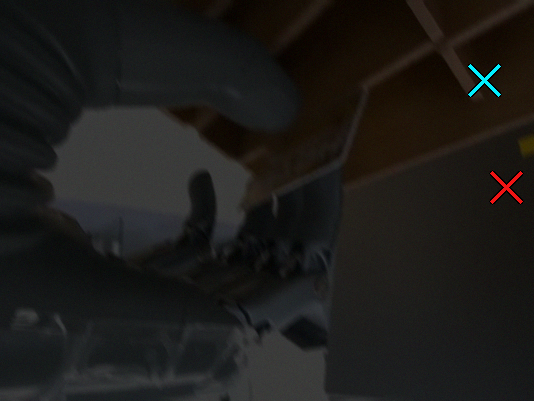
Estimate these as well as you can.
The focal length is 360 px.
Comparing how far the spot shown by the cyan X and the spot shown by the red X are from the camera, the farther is the spot shown by the red X.
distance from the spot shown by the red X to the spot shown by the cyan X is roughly 10.9 centimeters
